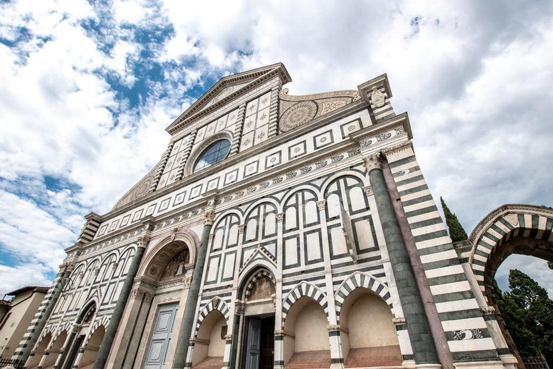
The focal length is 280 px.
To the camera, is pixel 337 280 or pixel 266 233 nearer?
pixel 337 280

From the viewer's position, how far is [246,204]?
11207mm

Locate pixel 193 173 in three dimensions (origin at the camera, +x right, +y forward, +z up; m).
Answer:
(-4.45, 15.14, 0.59)

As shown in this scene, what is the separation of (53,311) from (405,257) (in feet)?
60.8

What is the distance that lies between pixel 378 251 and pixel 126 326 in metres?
10.5

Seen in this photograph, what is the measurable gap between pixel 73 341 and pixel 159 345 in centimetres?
504

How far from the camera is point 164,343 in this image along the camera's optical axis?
36.7ft

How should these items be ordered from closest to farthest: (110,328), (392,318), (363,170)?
(392,318), (363,170), (110,328)

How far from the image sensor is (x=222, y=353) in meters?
9.20

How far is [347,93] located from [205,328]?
10559 millimetres

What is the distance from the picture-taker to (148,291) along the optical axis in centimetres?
1277

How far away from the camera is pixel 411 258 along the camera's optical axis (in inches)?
266

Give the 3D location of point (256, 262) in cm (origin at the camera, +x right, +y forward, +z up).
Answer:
(-65, 934, -258)

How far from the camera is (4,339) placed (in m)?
17.2

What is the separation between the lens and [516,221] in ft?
23.1

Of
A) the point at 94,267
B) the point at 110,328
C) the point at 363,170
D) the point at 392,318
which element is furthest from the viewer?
the point at 94,267

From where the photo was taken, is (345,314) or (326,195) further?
(326,195)

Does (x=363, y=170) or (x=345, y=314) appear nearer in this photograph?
(x=345, y=314)

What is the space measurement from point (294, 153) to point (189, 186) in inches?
251

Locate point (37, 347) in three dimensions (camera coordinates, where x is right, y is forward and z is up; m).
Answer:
(-12.07, 14.24, -8.21)

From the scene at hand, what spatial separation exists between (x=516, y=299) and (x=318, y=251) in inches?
1081

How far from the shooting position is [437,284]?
609 centimetres

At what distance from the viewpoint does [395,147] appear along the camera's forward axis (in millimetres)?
8444
